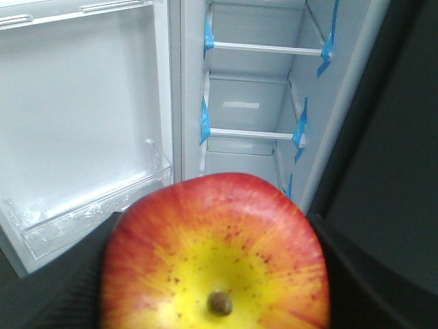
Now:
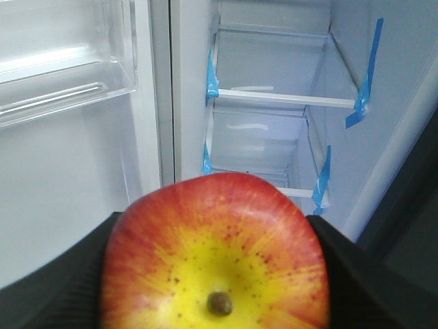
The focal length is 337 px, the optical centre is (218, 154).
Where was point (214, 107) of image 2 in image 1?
[210, 74]
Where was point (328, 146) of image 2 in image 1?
[305, 98]
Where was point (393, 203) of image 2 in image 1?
[349, 125]
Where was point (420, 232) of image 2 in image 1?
[369, 144]
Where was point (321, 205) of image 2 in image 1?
[300, 145]
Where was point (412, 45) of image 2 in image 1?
out of view
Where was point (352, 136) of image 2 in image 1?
[321, 82]
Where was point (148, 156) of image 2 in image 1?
[164, 71]
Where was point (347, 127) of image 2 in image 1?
[318, 76]
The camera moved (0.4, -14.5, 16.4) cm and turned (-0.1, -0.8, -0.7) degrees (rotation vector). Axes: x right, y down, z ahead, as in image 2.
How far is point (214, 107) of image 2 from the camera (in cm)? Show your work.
Same point in image 1: (210, 74)
Lens distortion: small
Without the rotation = (210, 74) rotated by (0.1, 0.8, 0.7) degrees = (216, 73)
Shift in y = 73 - 107 = -34 px
Pixels from centre = 73 - 154 = -81 px
Depth = (focal length · move down - pixels from centre · move ahead) / shift = (337 · (-14.5) - (-81) · 16.4) / (-34) = (-4886.5 - (-1328.4)) / (-34) = -3558.1 / (-34) = 104.6 cm
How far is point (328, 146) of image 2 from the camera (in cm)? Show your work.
Same point in image 1: (305, 98)
Lens distortion: small
Without the rotation = (305, 98) rotated by (0.1, 0.8, 0.7) degrees = (311, 98)
Shift in y = 98 - 146 = -48 px
Pixels from centre = 98 - 154 = -56 px
Depth = (focal length · move down - pixels from centre · move ahead) / shift = (337 · (-14.5) - (-56) · 16.4) / (-48) = (-4886.5 - (-918.4)) / (-48) = -3968.1 / (-48) = 82.7 cm
